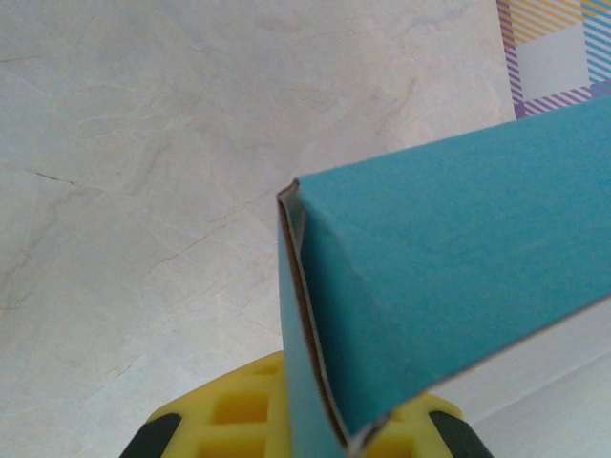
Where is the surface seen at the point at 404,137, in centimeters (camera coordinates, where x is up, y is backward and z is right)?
(9.5, -38.4, 10.7)

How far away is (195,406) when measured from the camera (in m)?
0.07

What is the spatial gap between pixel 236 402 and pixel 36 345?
173 millimetres

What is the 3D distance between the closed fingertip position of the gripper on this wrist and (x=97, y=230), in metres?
0.17

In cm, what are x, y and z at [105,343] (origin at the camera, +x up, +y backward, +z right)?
(-6.4, -21.0, -11.0)

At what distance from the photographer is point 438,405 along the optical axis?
64 mm

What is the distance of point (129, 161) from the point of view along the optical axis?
0.22 meters

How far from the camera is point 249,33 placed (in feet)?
0.89

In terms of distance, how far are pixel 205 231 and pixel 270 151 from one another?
7.9 centimetres

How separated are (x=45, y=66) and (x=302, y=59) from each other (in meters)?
0.18

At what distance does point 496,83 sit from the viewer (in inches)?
20.40

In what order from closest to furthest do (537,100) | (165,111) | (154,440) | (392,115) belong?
(154,440), (165,111), (392,115), (537,100)

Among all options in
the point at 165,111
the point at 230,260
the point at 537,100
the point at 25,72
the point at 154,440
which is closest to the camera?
the point at 154,440

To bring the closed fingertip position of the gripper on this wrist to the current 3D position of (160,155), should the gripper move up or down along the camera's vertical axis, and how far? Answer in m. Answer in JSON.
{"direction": "up", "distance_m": 0.082}

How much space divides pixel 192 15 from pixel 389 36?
210 millimetres

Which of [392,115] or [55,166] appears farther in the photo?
[392,115]

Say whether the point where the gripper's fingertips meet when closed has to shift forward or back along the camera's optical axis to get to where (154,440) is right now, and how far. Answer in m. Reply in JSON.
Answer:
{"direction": "back", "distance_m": 0.037}

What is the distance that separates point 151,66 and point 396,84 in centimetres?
24.5

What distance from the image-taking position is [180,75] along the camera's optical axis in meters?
0.24

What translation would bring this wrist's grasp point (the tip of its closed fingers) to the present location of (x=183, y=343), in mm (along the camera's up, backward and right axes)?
(-37, -144, -75)

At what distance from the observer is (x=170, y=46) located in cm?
23.5

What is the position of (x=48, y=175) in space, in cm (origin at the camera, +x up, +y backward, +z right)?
(2.9, -19.4, -13.2)

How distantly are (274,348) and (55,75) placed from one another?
0.22 metres

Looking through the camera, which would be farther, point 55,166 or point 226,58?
point 226,58

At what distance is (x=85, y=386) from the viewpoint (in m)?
0.20

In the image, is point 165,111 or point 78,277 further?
point 165,111

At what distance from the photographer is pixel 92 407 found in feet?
0.67
